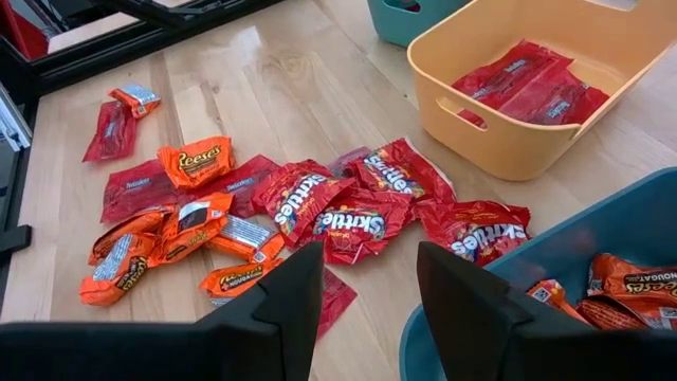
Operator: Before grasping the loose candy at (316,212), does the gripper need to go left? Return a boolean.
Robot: True
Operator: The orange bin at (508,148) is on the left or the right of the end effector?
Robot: I'd say right.
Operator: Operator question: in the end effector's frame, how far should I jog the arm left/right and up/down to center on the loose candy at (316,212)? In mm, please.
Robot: Move 29 mm left and 55 mm down.
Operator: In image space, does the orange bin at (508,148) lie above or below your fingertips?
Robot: In the shot, the orange bin at (508,148) is above the fingertips.
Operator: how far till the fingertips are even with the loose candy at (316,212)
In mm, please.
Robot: 155 mm from the fingertips.
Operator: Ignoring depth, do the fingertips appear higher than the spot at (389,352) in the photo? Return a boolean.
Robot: True.
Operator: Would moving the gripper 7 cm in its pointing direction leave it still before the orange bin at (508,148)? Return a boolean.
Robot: True
